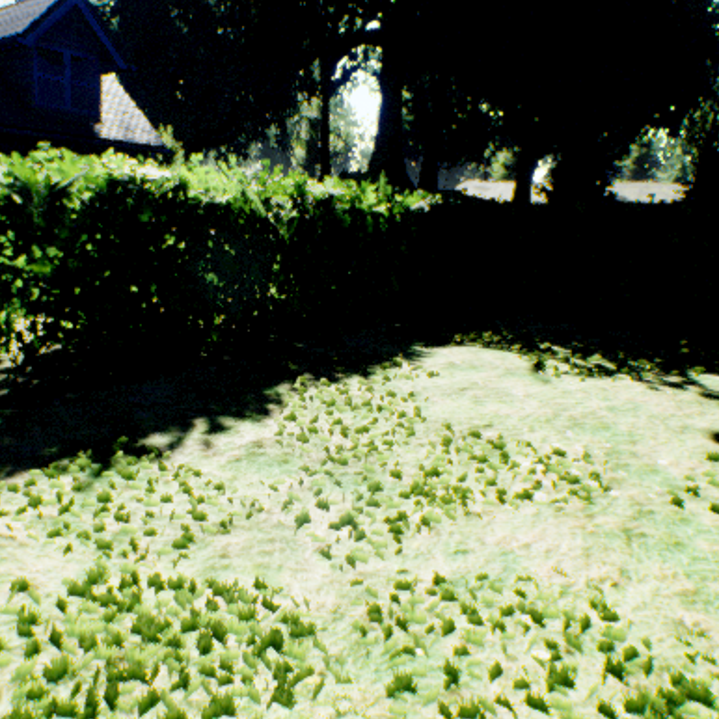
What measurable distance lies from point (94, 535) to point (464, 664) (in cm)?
225

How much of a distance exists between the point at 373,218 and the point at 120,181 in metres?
5.14

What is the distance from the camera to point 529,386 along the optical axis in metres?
7.61

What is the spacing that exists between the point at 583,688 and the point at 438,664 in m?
0.65

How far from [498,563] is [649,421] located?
3499 millimetres

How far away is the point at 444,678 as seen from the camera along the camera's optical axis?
2.75 metres

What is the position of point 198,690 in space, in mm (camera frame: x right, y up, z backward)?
(-700, -1431, -2454)

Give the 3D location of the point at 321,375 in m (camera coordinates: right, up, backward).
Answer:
(-0.50, -0.21, -7.26)

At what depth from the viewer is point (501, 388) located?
7410 mm

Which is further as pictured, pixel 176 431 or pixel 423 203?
pixel 423 203

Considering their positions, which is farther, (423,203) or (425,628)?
(423,203)

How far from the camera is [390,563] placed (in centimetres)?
385

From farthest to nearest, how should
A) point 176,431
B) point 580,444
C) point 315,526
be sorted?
point 580,444 → point 176,431 → point 315,526

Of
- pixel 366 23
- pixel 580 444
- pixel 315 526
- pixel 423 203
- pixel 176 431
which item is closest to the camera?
pixel 315 526

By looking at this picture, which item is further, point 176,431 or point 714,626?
point 176,431

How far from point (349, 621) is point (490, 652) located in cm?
72

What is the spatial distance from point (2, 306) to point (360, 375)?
4.04 meters

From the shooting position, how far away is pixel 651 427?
21.3 feet

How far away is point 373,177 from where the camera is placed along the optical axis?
111 feet

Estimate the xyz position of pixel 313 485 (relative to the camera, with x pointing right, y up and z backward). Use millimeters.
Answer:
(-381, -1000, -4668)

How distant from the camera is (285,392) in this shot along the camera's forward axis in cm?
646

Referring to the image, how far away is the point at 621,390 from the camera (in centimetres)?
782

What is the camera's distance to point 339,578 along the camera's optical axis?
3.60 metres
